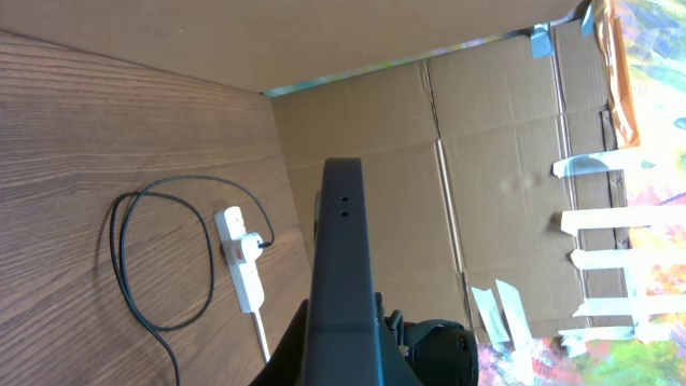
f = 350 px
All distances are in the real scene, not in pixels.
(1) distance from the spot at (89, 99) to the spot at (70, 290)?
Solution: 9.3 inches
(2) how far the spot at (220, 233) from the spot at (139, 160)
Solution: 8.1 inches
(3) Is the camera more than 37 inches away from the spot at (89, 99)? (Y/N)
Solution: N
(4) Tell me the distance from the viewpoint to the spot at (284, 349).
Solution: 2.8 inches
